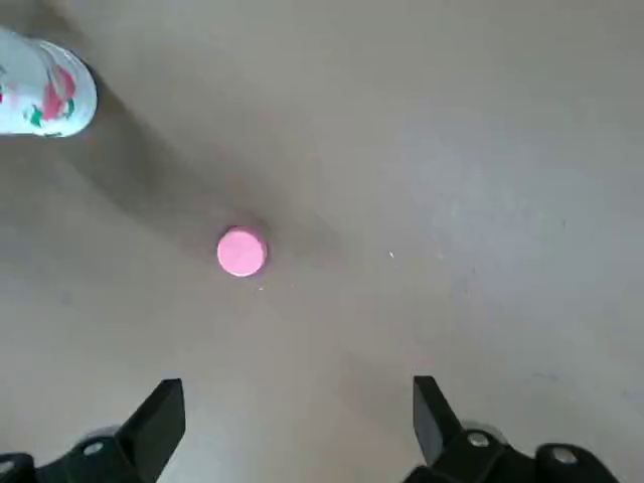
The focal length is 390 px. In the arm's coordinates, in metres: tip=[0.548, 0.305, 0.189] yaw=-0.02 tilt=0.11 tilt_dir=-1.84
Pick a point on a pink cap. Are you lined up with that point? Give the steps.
Pink cap: at (243, 251)
Where the gripper would land: (319, 260)
Gap right in the image ≈ -0.063 m
Gap up in the image ≈ 0.012 m
Image right, in the arm's axes = (cos(yaw), sin(yaw)) = (cos(-0.02), sin(-0.02)) = (1.000, -0.020)
Image up, in the arm's axes = (-sin(yaw), cos(yaw)) = (0.020, 1.000)
Move = gap right × image right + gap up × image up = -0.063 × (1.000, -0.020) + 0.012 × (0.020, 1.000) = (-0.063, 0.013) m
Goal = tip + move = (0.548, 0.305) + (-0.063, 0.013) = (0.485, 0.318) m
Distance to move = √((-0.063)² + 0.013²) = 0.064 m
Lined up (within 0.02 m)? 0.064 ≥ 0.02, so no
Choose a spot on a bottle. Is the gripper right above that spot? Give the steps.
Bottle: at (47, 88)
Where the gripper would land: (319, 260)
Gap right in the image ≈ -0.172 m
Gap up in the image ≈ 0.133 m
Image right, in the arm's axes = (cos(yaw), sin(yaw)) = (cos(-0.02), sin(-0.02)) = (1.000, -0.020)
Image up, in the arm's axes = (-sin(yaw), cos(yaw)) = (0.020, 1.000)
Move = gap right × image right + gap up × image up = -0.172 × (1.000, -0.020) + 0.133 × (0.020, 1.000) = (-0.169, 0.136) m
Goal = tip + move = (0.548, 0.305) + (-0.169, 0.136) = (0.379, 0.441) m
Distance to move = √((-0.169)² + 0.136²) = 0.217 m
Lined up (within 0.02 m)? 0.217 ≥ 0.02, so no
